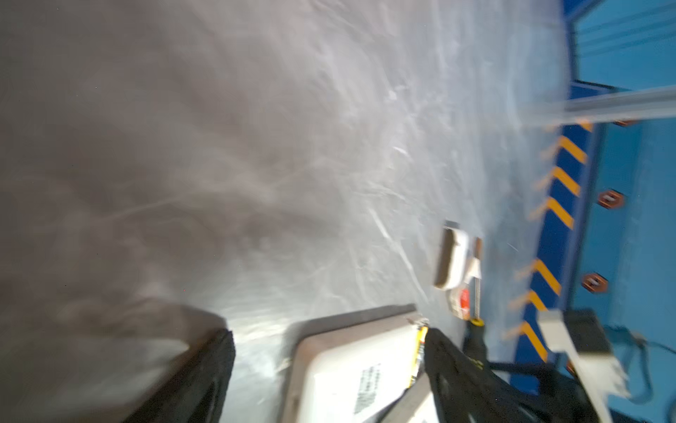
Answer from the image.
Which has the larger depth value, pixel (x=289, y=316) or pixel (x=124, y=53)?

pixel (x=289, y=316)

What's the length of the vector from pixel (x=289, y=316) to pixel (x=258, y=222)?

49 mm

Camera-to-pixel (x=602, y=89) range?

582 mm

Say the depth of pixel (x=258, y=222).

100 mm

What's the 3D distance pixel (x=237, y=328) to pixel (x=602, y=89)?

917 mm

